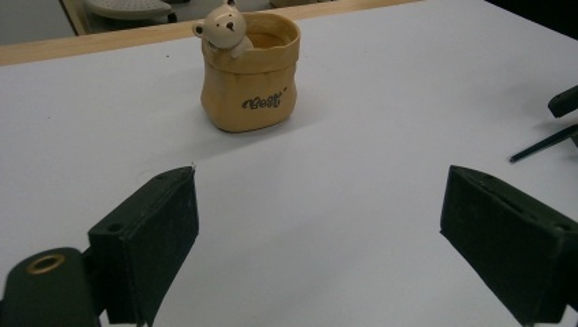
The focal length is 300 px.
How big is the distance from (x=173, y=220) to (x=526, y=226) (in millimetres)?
85

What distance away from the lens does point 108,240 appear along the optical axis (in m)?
0.059

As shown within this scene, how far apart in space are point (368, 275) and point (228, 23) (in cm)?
18.3

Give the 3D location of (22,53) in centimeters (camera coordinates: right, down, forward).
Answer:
(-32.3, -13.3, 35.6)

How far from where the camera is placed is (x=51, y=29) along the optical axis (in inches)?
43.55

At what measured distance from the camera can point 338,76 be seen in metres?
0.340

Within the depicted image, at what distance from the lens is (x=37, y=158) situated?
8.90 inches

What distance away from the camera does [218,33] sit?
0.190 meters

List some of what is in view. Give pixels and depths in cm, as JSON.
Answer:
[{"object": "pot", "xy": [250, 74], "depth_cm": 21.9}]

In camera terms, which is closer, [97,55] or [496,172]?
[496,172]

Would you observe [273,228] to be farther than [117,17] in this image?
No

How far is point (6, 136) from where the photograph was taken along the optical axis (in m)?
0.239

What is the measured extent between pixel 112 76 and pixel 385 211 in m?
0.297

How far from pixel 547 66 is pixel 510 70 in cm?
6.4

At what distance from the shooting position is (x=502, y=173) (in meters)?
0.257

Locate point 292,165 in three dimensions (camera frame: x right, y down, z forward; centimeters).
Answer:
(0.3, 0.2, 24.3)

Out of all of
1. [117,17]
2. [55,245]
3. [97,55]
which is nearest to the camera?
[55,245]

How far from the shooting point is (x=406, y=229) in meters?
0.210
